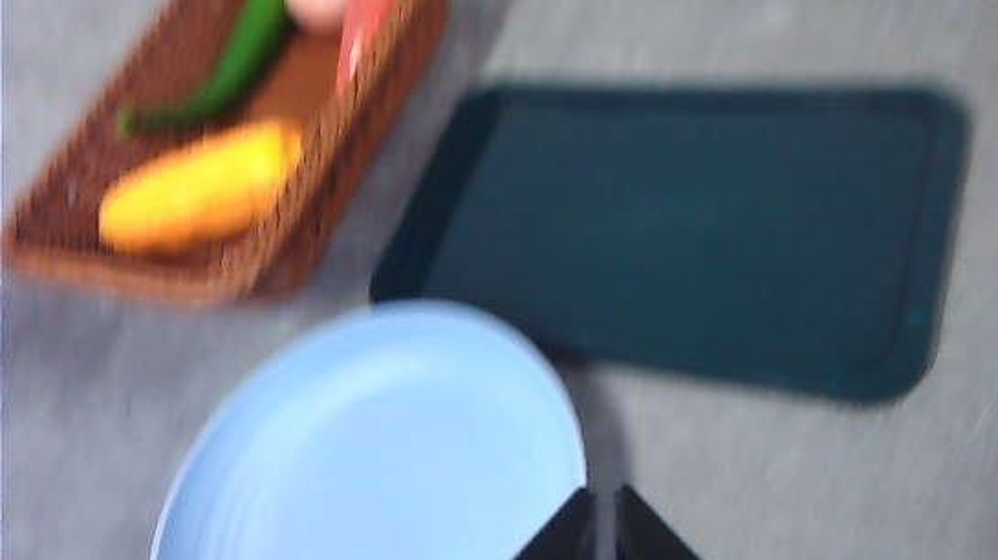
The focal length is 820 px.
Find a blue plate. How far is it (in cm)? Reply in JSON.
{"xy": [367, 507], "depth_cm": 36.4}
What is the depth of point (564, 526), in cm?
10.5
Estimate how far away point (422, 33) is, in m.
0.480
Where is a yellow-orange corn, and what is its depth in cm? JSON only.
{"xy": [200, 189], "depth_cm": 43.6}
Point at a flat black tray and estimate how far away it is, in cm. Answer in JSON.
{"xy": [687, 235], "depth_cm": 37.8}
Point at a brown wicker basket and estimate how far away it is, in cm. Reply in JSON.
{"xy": [112, 269], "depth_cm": 40.1}
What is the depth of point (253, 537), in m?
0.370
